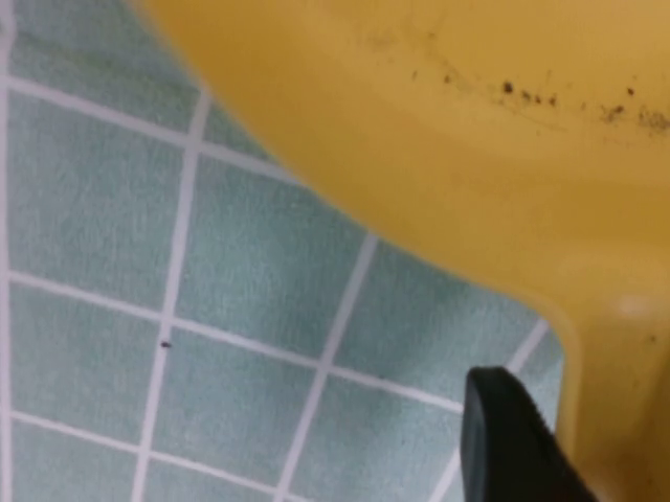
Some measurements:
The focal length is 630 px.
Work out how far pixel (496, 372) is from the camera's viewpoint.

4.4in

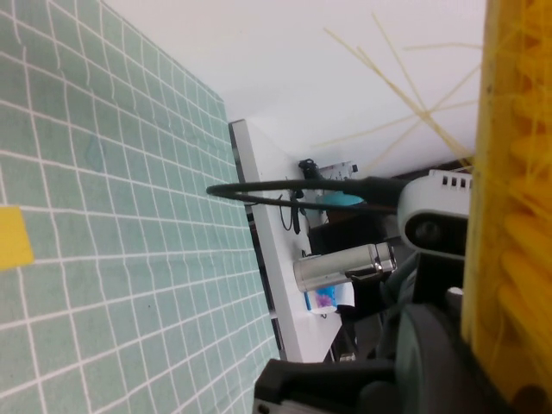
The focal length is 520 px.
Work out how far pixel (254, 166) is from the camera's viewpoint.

42.5in

